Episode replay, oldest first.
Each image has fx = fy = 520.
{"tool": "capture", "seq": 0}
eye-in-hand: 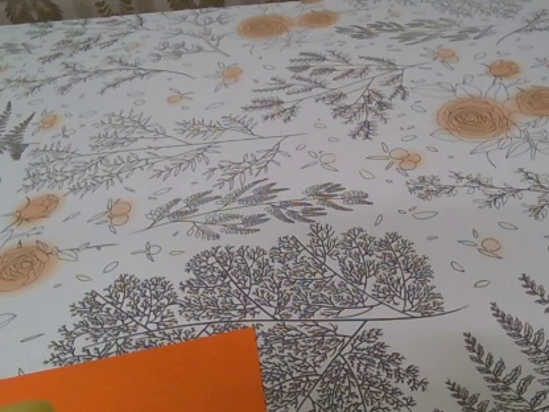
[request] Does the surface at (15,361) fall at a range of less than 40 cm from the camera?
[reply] yes
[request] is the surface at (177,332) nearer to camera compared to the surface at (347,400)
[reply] no
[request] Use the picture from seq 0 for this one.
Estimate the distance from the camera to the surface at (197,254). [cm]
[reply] ~23.4 cm
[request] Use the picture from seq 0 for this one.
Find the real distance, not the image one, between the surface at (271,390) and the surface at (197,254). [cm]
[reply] ~7.6 cm
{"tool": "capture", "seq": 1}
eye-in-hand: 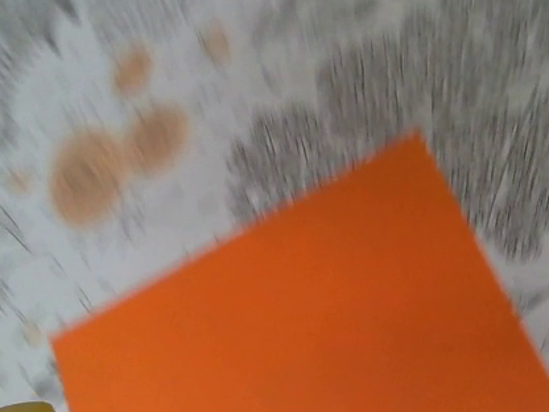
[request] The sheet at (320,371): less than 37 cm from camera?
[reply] yes
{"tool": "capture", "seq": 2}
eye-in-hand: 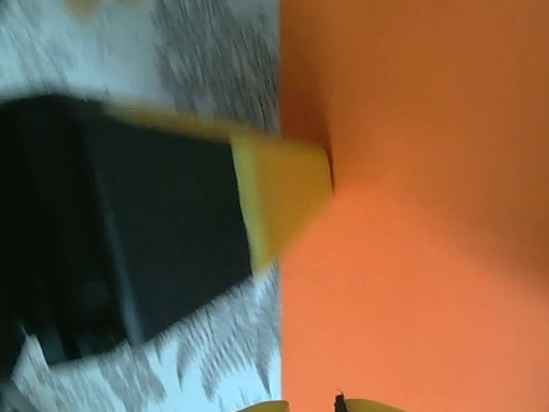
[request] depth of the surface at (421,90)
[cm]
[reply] ~12.6 cm
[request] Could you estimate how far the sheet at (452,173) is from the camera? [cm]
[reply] ~12.4 cm
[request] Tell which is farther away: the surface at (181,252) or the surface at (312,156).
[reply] the surface at (312,156)
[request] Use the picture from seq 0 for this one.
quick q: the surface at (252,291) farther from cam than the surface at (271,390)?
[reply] yes
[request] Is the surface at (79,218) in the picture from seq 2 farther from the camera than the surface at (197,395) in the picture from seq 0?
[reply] no
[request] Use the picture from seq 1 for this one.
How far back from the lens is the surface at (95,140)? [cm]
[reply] ~25.3 cm
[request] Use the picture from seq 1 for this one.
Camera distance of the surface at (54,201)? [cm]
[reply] ~25.7 cm
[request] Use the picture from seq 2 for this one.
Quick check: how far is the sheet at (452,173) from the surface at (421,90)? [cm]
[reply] ~2.2 cm
